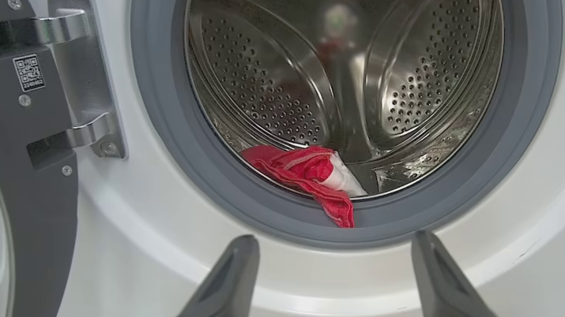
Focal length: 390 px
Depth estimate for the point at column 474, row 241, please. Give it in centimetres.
34.4 cm
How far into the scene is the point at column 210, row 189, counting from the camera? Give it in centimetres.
36.1 cm
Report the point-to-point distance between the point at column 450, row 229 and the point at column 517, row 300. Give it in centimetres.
10.7 cm
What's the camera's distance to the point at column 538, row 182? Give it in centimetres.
31.3 cm
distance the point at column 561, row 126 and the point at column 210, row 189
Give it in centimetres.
30.6 cm
